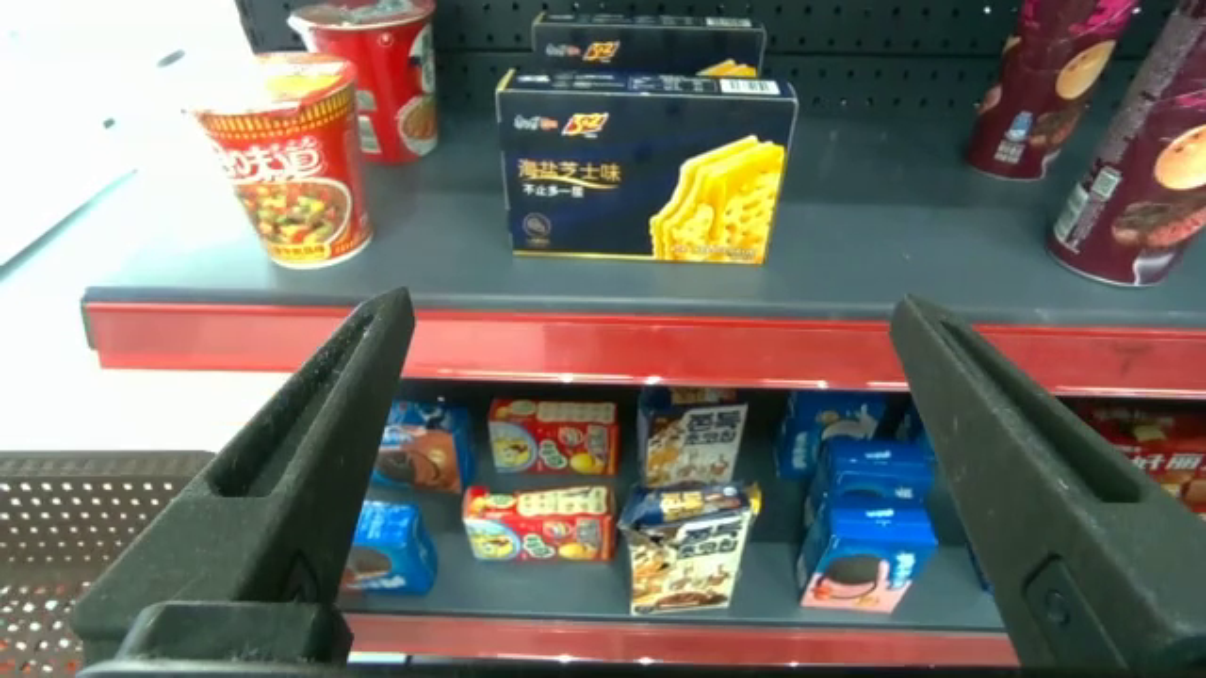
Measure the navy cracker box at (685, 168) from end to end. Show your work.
Physical size: about 15.5 cm
Opposite edges: (501, 161), (785, 173)
Size in pixels = sqrt((785 - 501)^2 + (173 - 161)^2) = 284 px
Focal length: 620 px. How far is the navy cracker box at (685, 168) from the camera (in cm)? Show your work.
Depth = focal length * physical size / size in pixels = 620 * 15.5 / 284 = 33.8 cm
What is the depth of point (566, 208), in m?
0.351
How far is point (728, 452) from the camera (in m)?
0.669
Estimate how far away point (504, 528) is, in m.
0.626
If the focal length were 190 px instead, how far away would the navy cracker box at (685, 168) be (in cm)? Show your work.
Depth = focal length * physical size / size in pixels = 190 * 15.5 / 284 = 10.4 cm
